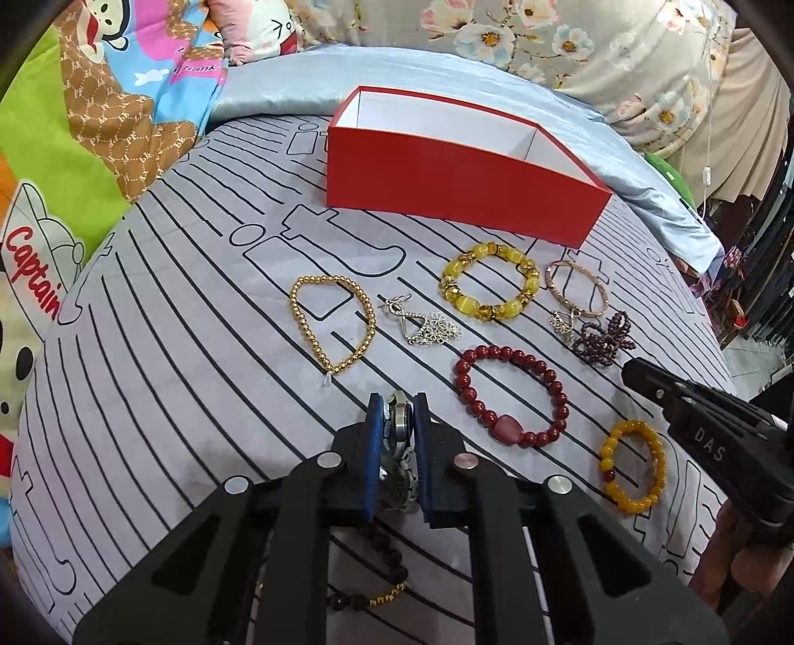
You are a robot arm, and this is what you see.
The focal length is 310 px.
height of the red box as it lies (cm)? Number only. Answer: 6.5
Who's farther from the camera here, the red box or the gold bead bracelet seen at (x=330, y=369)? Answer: red box
